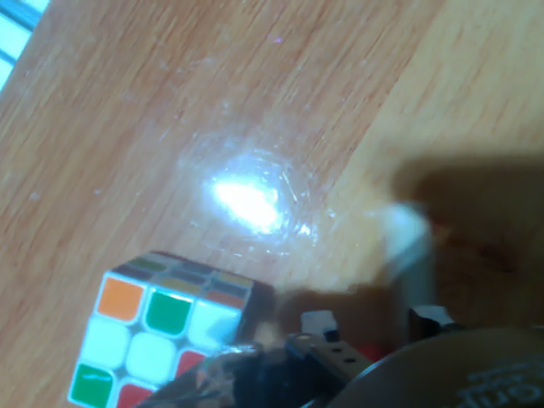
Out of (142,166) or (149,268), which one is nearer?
(149,268)

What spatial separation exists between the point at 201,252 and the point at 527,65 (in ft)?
0.577

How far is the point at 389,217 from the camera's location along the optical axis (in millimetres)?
242

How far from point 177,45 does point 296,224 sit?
0.340ft

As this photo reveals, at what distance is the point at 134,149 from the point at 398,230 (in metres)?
0.134

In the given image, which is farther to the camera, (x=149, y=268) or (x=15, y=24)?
(x=15, y=24)

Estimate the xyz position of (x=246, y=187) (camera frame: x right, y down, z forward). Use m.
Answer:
(-0.012, -0.008, 0.248)

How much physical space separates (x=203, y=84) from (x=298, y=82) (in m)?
0.046

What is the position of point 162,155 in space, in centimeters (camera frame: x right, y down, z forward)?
(-5.3, -2.4, 25.2)

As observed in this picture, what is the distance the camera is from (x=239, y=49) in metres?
0.247

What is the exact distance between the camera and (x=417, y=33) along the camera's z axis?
0.238 m

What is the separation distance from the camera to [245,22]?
0.807 ft

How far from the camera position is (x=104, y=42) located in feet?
0.830

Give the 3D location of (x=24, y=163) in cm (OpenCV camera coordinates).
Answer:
(-12.3, -2.0, 25.9)

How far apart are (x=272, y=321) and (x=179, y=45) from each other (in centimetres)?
14.1

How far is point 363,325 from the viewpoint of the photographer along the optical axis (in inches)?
9.63

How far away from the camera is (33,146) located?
258 millimetres

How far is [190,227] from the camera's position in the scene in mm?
251

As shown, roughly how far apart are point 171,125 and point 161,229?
0.168ft

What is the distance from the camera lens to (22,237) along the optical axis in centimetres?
26.0
